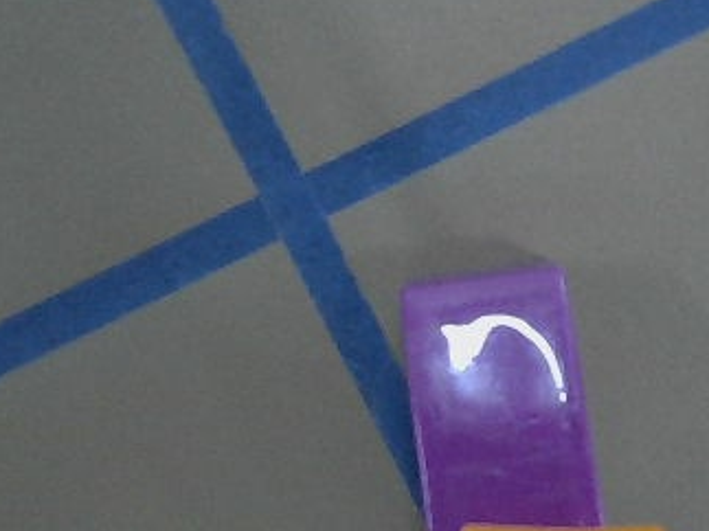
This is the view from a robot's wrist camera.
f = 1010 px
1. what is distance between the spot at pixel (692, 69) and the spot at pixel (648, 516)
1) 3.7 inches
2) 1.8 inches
1
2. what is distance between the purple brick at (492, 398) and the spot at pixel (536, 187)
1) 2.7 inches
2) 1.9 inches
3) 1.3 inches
2
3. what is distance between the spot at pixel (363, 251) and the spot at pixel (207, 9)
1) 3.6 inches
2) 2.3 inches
2
